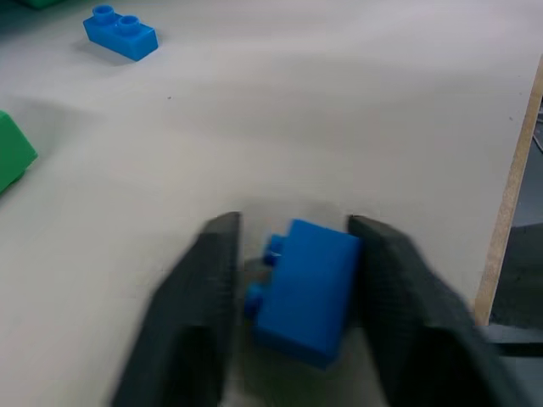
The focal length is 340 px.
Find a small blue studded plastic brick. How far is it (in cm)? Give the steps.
Pixel: (305, 288)
Opposite edges: (284, 352), (321, 226)
Size in pixels = sqrt((321 - 284)^2 + (352 - 226)^2) = 131 px
True size ≈ 3.4 cm
Distance = focal length * true size / size in pixels = 340 * 3.4 / 131 = 8.8 cm
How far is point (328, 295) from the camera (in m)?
0.082
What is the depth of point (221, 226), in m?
0.093
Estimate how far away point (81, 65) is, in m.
0.156
